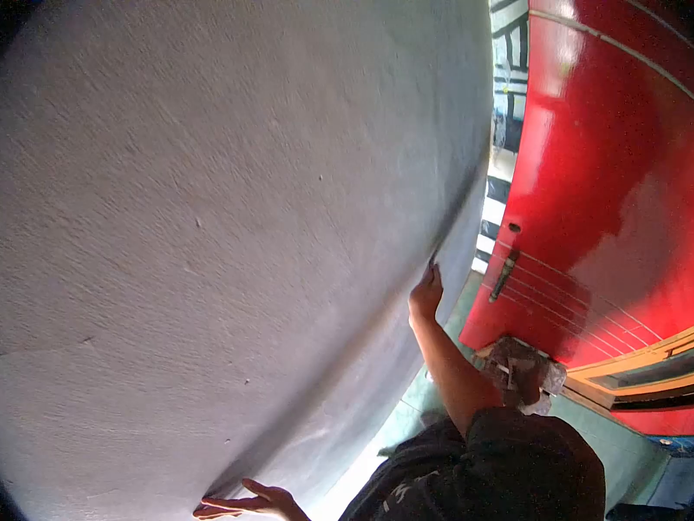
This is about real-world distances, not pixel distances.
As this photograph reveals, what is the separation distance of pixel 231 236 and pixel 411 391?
4.554ft

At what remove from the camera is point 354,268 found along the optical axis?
1.068 ft

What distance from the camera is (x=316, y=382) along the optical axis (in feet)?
1.23

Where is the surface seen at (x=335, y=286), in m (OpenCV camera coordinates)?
(-0.013, 0.030, 0.307)

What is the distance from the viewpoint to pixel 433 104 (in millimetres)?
317

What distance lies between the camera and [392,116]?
0.26 metres

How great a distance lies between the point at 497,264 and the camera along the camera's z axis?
485mm

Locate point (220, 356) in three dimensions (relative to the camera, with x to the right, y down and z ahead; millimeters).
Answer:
(-107, 79, 197)

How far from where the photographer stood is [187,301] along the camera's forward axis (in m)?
0.15

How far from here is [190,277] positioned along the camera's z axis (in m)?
0.15

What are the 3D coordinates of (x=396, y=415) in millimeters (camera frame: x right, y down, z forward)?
(271, 850, 1271)

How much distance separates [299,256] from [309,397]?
0.862ft

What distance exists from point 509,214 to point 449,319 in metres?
1.23

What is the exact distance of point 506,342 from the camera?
2.238 ft

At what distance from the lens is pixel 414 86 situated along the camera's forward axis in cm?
26.2
